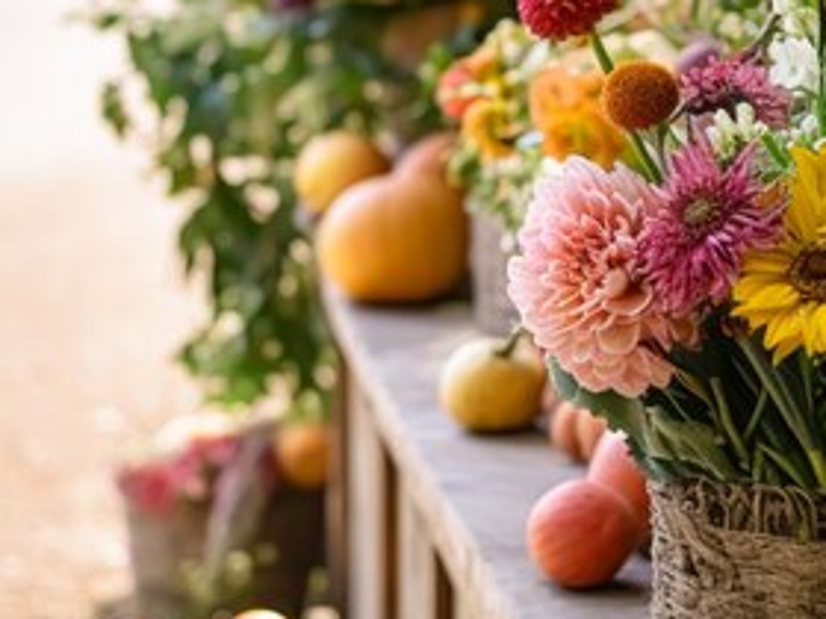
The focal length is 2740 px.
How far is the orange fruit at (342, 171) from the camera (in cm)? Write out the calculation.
Endpoints: (297, 199), (377, 144)
True size ≈ 11.6 cm
Size in pixels = √((377 - 297)² + (199 - 144)²) = 97 px
Distance from the camera = focal length · true size / size in pixels = 2740 · 11.6 / 97 = 327.7 cm
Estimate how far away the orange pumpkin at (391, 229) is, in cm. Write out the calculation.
Endpoints: (315, 237), (468, 237)
True size ≈ 16.8 cm
Size in pixels = 468 - 315 = 153 px
Distance from the camera = focal length · true size / size in pixels = 2740 · 16.8 / 153 = 300.9 cm
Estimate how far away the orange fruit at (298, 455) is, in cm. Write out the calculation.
Endpoints: (302, 421), (302, 488)
True size ≈ 9.4 cm
Size in pixels = 488 - 421 = 67 px
Distance from the camera = focal length · true size / size in pixels = 2740 · 9.4 / 67 = 384.4 cm
